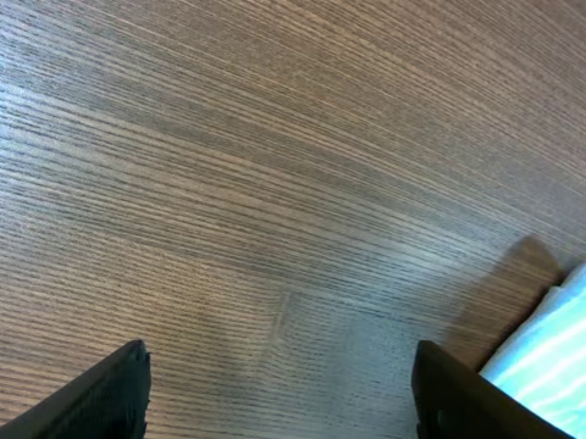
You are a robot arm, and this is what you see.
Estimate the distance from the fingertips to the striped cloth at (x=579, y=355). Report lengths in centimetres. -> 17.1 cm.
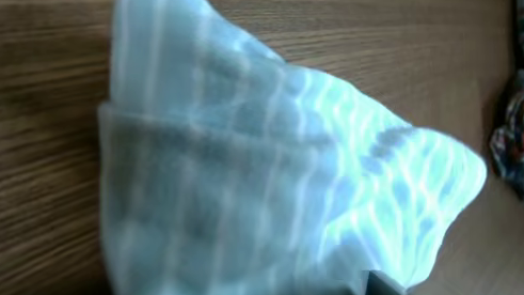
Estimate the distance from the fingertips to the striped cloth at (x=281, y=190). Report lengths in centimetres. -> 3.0 cm.
